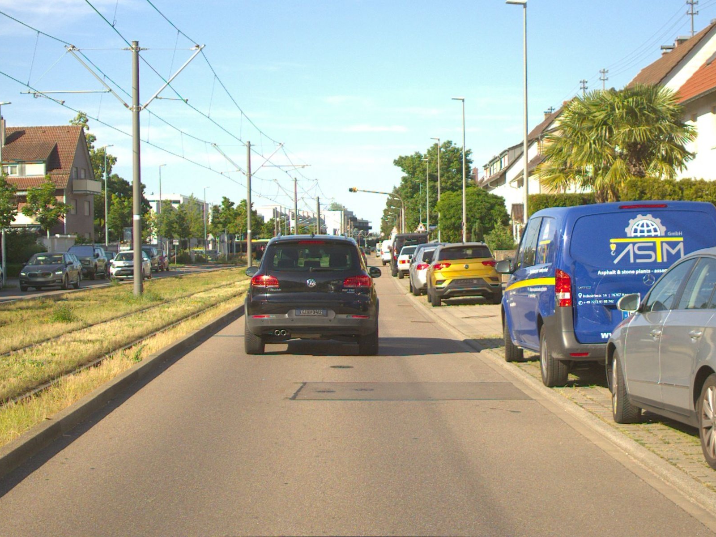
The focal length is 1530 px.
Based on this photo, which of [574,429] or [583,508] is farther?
[574,429]

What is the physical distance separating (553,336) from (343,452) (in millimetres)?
5651

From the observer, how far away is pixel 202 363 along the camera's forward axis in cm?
1936

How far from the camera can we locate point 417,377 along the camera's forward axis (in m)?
17.5

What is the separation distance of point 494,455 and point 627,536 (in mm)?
3040

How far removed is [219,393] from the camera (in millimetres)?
15398

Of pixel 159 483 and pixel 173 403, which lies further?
pixel 173 403

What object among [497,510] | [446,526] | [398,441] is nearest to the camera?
[446,526]

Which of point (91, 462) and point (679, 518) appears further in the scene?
point (91, 462)

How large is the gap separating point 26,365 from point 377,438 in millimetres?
7811

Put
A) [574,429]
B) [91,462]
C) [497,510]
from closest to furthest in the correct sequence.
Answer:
[497,510], [91,462], [574,429]

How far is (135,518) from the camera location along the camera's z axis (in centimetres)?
856

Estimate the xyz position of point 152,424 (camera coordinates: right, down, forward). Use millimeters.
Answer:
(-1722, 1300, 12855)

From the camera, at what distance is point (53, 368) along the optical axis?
1823cm

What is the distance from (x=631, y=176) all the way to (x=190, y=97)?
1270cm

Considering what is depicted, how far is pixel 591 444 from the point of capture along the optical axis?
11.5m

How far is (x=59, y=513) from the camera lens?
8737 millimetres

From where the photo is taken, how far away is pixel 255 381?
16.8 metres

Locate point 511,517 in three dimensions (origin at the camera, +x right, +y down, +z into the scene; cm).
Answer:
(86, 138, 858)

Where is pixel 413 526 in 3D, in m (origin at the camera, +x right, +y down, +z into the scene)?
(0.30, 1.39, 8.33)

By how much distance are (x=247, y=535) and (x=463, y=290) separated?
29893 millimetres

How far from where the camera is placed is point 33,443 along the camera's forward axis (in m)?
10.7

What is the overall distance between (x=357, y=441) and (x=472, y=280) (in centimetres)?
2592
